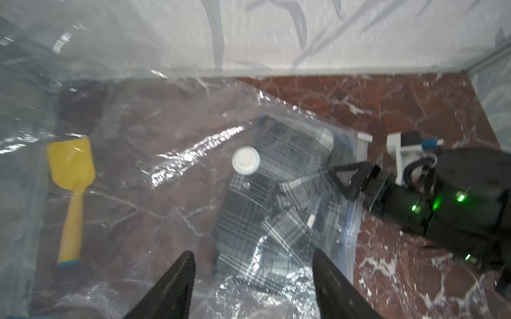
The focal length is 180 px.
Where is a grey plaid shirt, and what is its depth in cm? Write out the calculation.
Location: (283, 217)
Opposite edges: (258, 288), (314, 125)
Size in pixels = √((314 - 258)² + (288 - 125)²) = 172 px
Actual size ≈ 34.6 cm
Depth = focal length · actual size / size in pixels = 180 · 34.6 / 172 = 36.2 cm
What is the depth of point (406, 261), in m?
0.384
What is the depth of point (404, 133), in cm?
30.5
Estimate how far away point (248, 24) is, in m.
0.363
